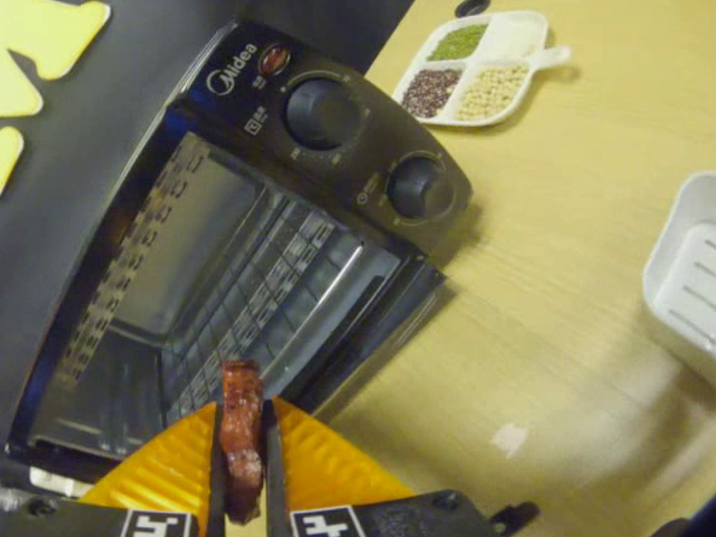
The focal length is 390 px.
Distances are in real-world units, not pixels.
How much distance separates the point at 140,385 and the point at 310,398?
0.604 feet

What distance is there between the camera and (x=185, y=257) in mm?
388

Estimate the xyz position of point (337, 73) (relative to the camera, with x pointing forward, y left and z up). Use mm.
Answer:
(151, 3, 98)

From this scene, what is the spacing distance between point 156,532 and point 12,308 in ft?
1.904

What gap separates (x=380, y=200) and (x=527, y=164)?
0.129 m

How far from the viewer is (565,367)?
0.556 ft

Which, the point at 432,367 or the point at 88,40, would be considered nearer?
the point at 432,367

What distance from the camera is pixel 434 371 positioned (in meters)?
0.226

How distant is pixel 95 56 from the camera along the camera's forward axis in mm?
363

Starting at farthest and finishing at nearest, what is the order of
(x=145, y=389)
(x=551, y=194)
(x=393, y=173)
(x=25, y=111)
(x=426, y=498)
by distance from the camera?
(x=25, y=111) → (x=145, y=389) → (x=551, y=194) → (x=393, y=173) → (x=426, y=498)

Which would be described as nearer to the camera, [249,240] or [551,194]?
[551,194]

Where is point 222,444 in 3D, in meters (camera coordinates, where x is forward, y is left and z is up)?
(0.101, 0.037, -0.062)

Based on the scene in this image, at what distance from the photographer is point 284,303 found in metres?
0.285

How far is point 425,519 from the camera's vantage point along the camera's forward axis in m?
0.065

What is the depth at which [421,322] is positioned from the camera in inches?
9.94

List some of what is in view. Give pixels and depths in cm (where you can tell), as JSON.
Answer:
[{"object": "tabletop", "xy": [586, 295]}, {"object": "divided white dish", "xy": [483, 68], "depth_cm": 28.7}]

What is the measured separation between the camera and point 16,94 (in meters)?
0.325

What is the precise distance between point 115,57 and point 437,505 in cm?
59.9
